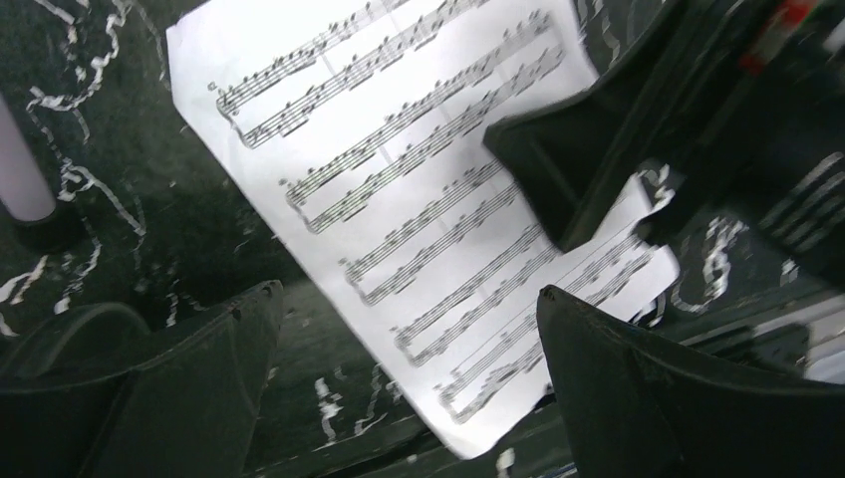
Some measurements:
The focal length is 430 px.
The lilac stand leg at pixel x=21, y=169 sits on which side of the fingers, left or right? left
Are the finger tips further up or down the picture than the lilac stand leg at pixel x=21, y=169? down
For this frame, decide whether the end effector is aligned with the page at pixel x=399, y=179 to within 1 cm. no
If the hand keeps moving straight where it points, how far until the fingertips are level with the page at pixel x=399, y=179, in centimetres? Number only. 9.4
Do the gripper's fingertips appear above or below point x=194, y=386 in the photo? above
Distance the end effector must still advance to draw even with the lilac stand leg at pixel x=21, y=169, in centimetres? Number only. 5.4
